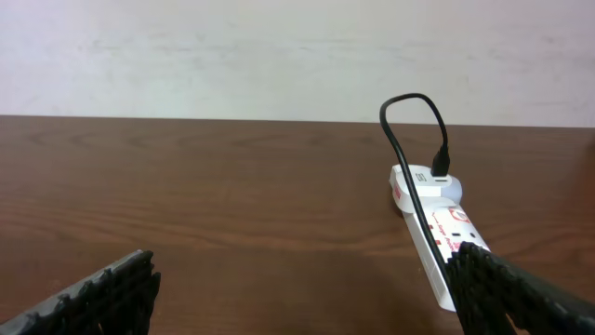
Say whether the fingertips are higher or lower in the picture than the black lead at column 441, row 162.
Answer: lower
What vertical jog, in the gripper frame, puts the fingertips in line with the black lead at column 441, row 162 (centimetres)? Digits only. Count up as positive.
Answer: -6.1
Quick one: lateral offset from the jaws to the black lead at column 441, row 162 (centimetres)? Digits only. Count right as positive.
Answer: 15.8
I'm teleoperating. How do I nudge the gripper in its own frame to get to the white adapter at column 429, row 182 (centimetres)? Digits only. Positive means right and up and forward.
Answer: [14.4, -8.1, 21.9]
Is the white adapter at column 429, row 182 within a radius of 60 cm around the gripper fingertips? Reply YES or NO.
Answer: YES
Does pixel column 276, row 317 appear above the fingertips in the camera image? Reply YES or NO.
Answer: NO
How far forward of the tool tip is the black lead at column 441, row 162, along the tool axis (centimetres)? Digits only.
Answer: 22.9
